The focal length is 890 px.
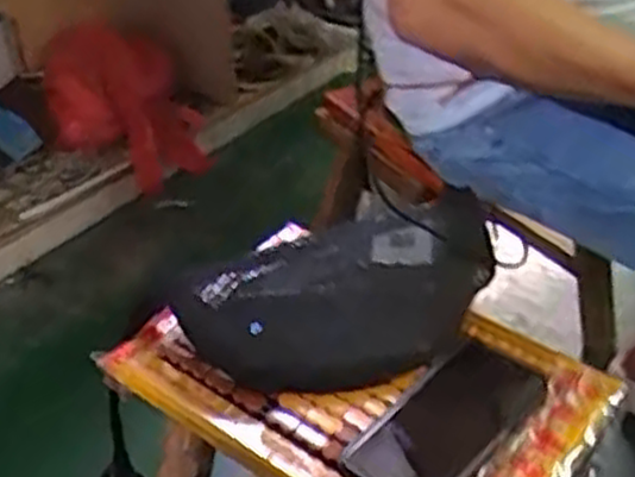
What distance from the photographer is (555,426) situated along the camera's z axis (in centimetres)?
68.8

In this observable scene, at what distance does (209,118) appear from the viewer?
6.313 feet

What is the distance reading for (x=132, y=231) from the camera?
1.681m

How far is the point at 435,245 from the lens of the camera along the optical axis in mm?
758

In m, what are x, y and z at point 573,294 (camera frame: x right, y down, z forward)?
(0.400, 0.088, 1.415)

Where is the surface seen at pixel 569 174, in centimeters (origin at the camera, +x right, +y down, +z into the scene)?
(25.3, -6.5, 91.4)

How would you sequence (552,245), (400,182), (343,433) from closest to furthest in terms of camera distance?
(343,433) < (400,182) < (552,245)

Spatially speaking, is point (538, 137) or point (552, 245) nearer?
point (538, 137)

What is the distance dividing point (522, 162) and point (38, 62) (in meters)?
1.150

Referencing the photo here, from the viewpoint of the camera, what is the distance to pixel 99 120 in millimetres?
1742

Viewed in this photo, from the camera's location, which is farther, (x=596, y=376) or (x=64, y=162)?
(x=64, y=162)

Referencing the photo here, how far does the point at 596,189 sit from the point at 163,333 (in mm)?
455

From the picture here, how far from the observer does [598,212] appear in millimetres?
928

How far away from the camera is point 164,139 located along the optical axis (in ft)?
5.837

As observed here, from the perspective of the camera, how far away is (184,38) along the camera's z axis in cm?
188.7

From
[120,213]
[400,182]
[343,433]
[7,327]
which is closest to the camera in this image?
[343,433]

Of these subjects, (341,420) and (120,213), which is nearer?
(341,420)

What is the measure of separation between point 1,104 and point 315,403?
1.292 meters

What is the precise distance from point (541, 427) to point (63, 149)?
131.4 centimetres

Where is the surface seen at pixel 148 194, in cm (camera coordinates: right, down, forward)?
(-32.7, -8.5, 171.1)

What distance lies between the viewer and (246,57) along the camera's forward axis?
2082mm

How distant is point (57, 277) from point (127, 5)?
0.617 m

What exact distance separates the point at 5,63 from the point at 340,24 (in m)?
0.777
